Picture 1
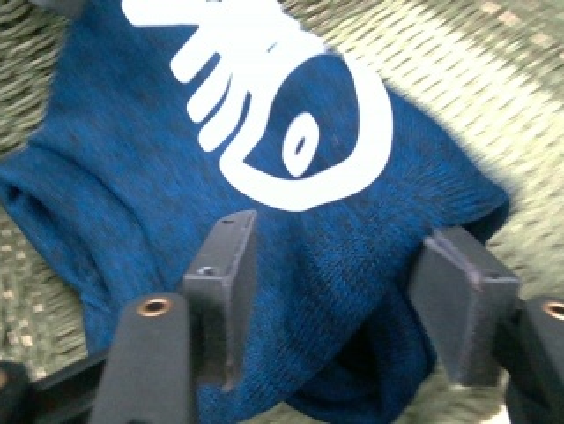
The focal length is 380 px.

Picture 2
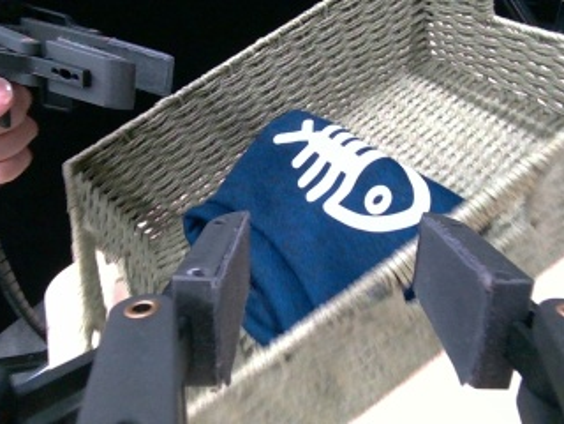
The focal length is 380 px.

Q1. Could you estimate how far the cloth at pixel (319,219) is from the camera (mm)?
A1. 282 millimeters

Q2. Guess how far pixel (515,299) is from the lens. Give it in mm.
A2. 62 millimeters

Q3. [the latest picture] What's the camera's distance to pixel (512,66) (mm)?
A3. 339 millimeters

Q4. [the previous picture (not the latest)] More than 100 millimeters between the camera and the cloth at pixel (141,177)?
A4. yes

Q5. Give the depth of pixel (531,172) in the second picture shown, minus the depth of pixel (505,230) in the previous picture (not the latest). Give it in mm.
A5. -42 millimeters

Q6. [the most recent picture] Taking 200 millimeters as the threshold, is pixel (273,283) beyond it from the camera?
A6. yes

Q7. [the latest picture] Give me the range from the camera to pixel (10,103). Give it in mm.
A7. 205 millimeters

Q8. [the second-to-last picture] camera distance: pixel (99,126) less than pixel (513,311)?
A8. no

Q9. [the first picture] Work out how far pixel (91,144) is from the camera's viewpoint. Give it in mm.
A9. 175 millimeters

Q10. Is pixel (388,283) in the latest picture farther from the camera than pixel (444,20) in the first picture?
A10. no

